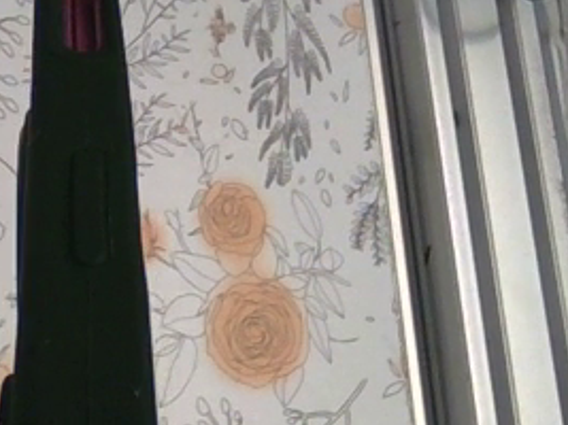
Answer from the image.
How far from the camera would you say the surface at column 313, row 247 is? approx. 0.36m
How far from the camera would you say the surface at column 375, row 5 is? approx. 0.39m
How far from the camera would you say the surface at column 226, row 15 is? approx. 0.36m
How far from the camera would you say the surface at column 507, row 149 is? approx. 0.41m
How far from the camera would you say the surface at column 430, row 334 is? approx. 0.37m
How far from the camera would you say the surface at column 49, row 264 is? approx. 0.09m
